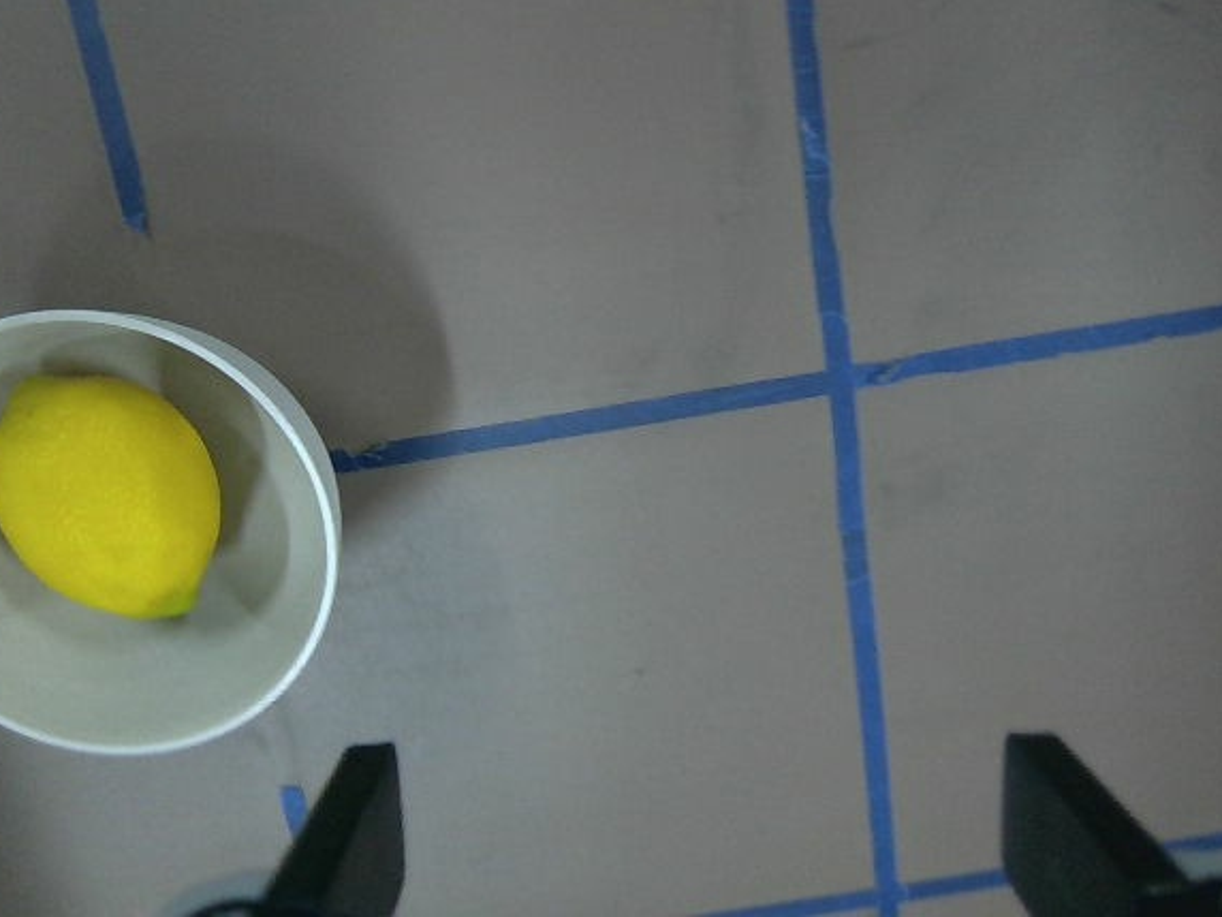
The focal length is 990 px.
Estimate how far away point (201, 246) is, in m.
0.359
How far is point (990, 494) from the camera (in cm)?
39.2
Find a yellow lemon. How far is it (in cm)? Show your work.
Position in the image: (101, 484)
Edges: (67, 594), (137, 385)
Span in pixels = sqrt((137 - 67)^2 + (594 - 385)^2) = 220 px
Real span: about 7.6 cm
Depth = focal length * real span / span in pixels = 990 * 7.6 / 220 = 34.2 cm
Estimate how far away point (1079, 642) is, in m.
0.410
